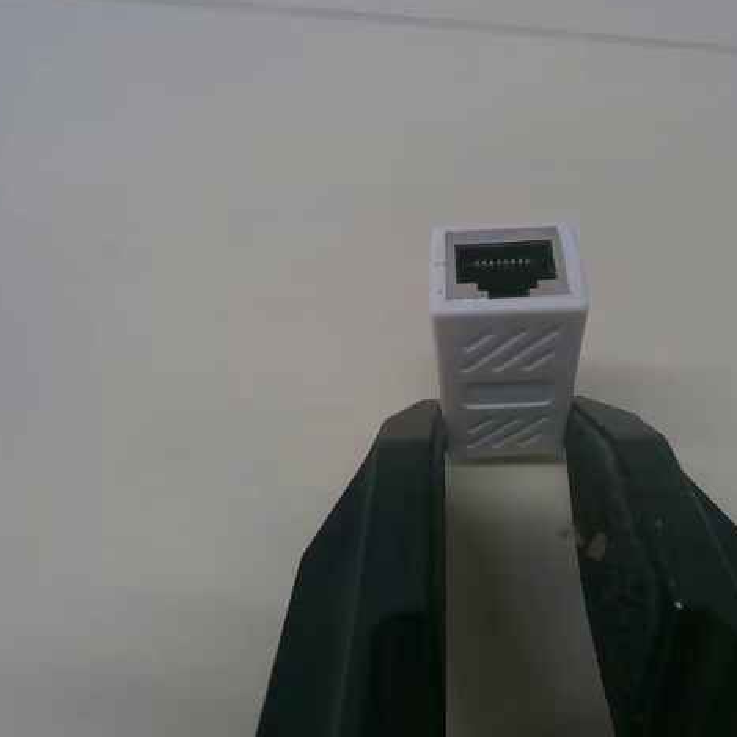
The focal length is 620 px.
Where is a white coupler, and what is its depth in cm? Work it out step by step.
Location: (503, 338)
Opposite edges: (435, 345), (581, 339)
Apparent span = √((581 − 435)² + (345 − 339)²) = 146 px
Actual span ≈ 2.0 cm
Distance from the camera = focal length × actual span / apparent span = 620 × 2.0 / 146 = 8.5 cm
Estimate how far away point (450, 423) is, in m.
0.095
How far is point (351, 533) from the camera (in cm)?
6.6
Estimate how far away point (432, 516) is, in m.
0.066
